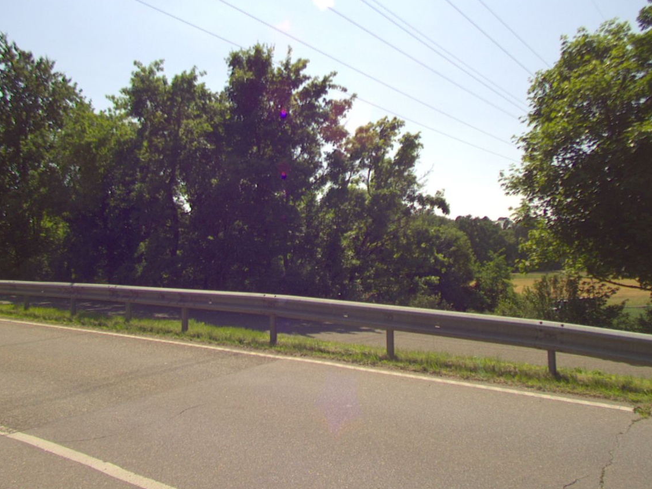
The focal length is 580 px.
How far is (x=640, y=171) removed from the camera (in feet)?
35.6

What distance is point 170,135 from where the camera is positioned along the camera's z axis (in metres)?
18.4

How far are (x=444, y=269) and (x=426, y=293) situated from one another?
2407 mm

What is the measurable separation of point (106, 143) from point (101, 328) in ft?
28.1

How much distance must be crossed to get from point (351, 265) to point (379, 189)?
226cm

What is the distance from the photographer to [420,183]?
51.6 ft

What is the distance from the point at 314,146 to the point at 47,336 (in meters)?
9.52

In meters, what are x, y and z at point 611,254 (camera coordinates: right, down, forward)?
(5.94, 0.19, 12.67)

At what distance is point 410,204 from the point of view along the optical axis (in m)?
17.1

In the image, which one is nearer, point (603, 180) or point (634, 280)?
point (603, 180)

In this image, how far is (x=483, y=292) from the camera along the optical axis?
53.9 m

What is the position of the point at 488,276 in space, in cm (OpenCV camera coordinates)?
(1510, 285, 5590)

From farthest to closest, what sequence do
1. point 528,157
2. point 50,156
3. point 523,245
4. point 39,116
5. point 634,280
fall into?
1. point 39,116
2. point 50,156
3. point 523,245
4. point 528,157
5. point 634,280

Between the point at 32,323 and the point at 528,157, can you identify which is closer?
the point at 32,323

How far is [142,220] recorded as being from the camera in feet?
59.3

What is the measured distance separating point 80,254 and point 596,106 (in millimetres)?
18969

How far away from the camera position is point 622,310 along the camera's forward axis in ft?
39.1

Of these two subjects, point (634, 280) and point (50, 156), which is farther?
point (50, 156)

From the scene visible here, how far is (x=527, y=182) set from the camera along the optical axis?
499 inches

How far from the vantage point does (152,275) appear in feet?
65.3

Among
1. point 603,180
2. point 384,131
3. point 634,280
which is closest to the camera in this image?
point 603,180

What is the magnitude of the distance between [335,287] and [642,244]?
6929mm

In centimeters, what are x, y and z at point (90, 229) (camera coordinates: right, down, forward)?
(-893, -54, 2123)
